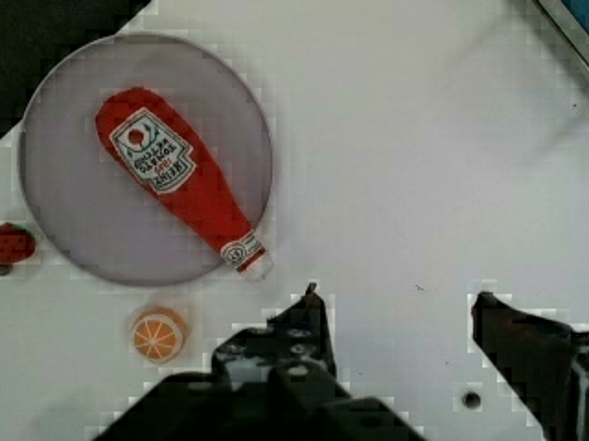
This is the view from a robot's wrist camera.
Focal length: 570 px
Prompt: At what distance from the camera does the plate near (69,228) appear?
[A] 1748 mm [B] 980 mm [C] 550 mm
Response: [C] 550 mm

Prompt: What's the as-the-crow-flies distance from the ketchup near (183,180) to the worktop near (409,155)?
[A] 336 mm [B] 219 mm
Response: [B] 219 mm

Prompt: Report the depth value at the surface at (394,54).
[A] 545 mm [B] 1817 mm [C] 815 mm [D] 1217 mm
Response: [A] 545 mm

Prompt: What's the z-distance of the ketchup near (183,180) from the camera?
[A] 971 mm [B] 507 mm
Response: [B] 507 mm

